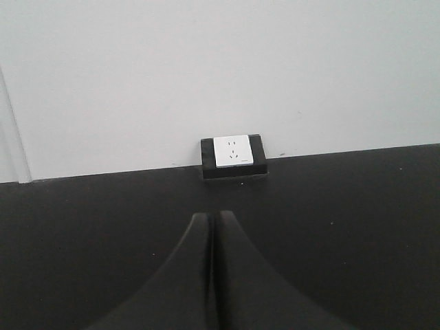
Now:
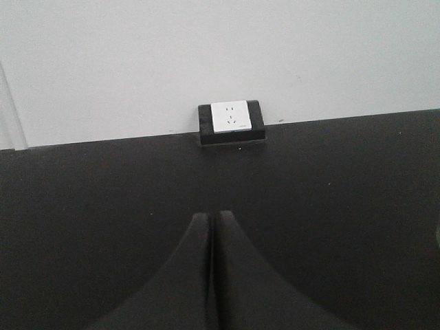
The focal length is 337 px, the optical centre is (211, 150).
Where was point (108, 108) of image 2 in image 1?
[113, 142]
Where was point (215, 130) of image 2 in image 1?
[217, 165]
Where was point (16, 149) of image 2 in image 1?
[20, 182]
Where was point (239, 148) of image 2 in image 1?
[241, 183]
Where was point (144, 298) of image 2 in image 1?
on the gripper
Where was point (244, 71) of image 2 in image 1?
[246, 106]
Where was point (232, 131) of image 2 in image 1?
[234, 166]
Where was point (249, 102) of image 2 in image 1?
[250, 136]
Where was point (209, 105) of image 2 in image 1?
[211, 139]
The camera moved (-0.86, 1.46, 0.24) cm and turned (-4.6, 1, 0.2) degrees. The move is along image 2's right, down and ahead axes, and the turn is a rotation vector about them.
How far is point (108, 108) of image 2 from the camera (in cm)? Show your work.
In image 1: (113, 142)
Lens distortion: small
Without the rotation = (113, 142) rotated by (4.6, -1, -0.2) degrees = (106, 115)
Disparity in y = 115 − 108 = 7 px, too small to triangulate
Depth by eye ≈ 80.8 cm
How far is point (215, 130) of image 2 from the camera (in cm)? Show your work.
In image 1: (217, 165)
Lens distortion: small
Without the rotation = (217, 165) rotated by (4.6, -1, -0.2) degrees = (211, 138)
Disparity in y = 138 − 130 = 8 px, too small to triangulate
Depth by eye ≈ 75.1 cm
